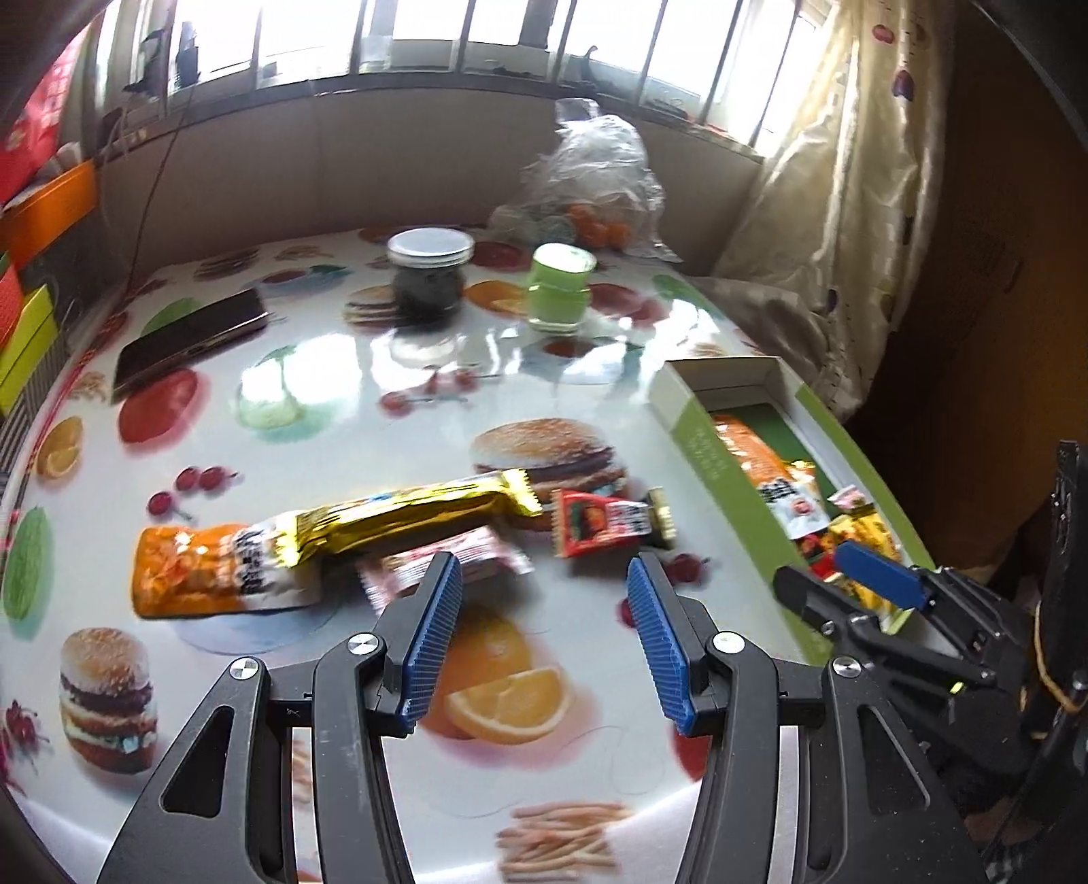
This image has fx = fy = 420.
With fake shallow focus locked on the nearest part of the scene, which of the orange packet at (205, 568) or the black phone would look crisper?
the orange packet
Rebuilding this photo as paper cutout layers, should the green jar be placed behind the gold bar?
yes
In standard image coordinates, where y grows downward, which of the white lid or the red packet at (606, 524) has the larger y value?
the red packet
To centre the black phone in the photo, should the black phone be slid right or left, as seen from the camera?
right
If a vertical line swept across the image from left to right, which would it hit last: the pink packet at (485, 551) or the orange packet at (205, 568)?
the pink packet
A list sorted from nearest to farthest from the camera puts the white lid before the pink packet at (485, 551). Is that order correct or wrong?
wrong
